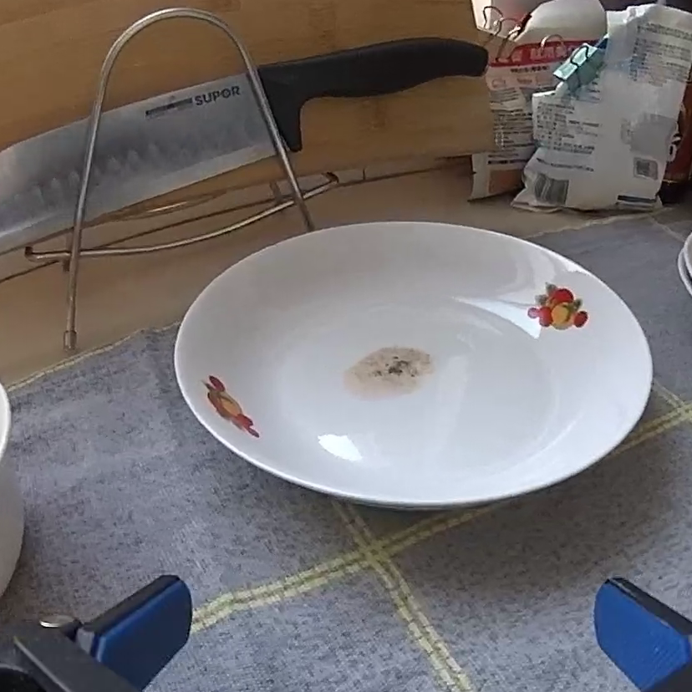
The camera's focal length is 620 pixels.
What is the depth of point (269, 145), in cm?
28.0
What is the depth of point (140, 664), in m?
0.110
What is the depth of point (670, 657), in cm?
10.2
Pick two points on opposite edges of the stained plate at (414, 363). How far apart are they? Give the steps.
True size ≈ 17.3 cm
Edges: (174, 353), (651, 376)
Size in the image = sqrt((651 - 174)^2 + (376 - 353)^2) = 478 px
